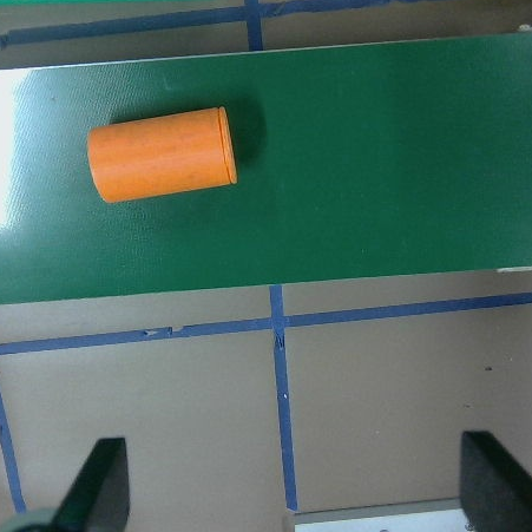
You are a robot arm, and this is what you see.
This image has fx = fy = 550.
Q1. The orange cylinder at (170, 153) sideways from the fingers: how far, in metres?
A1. 0.058 m to the left.

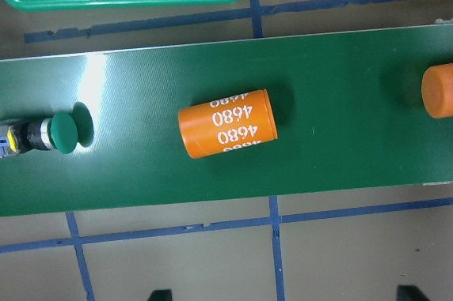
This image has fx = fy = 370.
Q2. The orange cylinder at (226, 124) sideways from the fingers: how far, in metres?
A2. 0.037 m to the left.

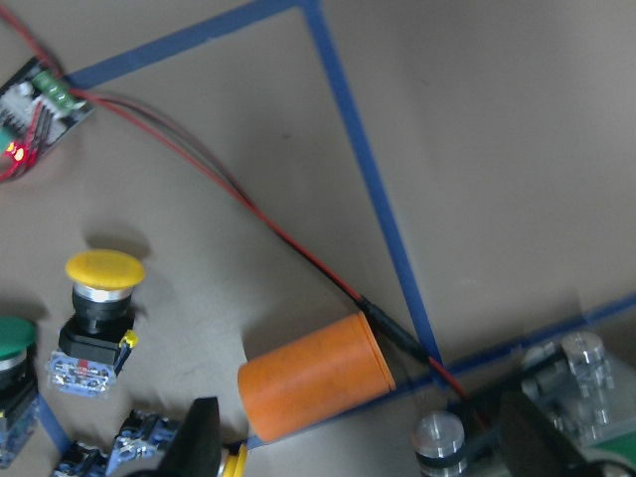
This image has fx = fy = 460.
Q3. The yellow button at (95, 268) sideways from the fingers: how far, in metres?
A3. 0.129 m to the left.

